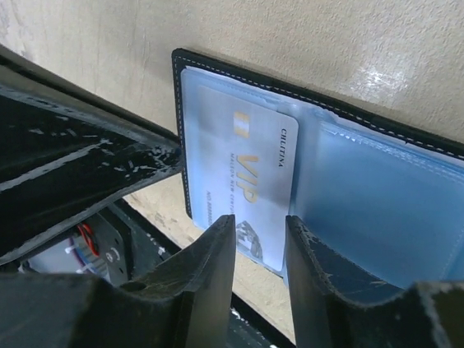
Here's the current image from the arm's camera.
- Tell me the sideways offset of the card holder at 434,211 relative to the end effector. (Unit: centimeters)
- 5.5 cm right
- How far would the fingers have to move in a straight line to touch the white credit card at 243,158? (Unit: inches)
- 1.3 in
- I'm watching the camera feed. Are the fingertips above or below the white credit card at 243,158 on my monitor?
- below
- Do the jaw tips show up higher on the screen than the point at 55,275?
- yes
